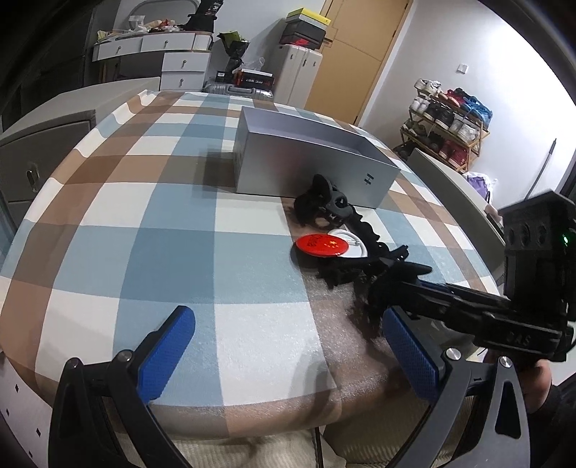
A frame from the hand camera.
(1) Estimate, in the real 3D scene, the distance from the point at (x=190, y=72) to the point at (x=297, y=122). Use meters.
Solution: distance from the point at (x=190, y=72) to the point at (x=297, y=122) is roughly 1.548 m
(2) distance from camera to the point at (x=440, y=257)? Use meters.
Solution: From the lens, the point at (x=440, y=257) is about 0.250 m away.
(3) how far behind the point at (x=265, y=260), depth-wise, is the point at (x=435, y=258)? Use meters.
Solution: The point at (x=435, y=258) is more remote from the camera than the point at (x=265, y=260) by 0.080 m.
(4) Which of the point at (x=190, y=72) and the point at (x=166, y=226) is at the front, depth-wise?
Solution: Between the point at (x=190, y=72) and the point at (x=166, y=226), the one more in the foreground is the point at (x=166, y=226).
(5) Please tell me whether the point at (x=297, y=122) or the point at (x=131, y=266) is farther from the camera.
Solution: Looking at the point at (x=297, y=122) and the point at (x=131, y=266), the one further back is the point at (x=297, y=122).
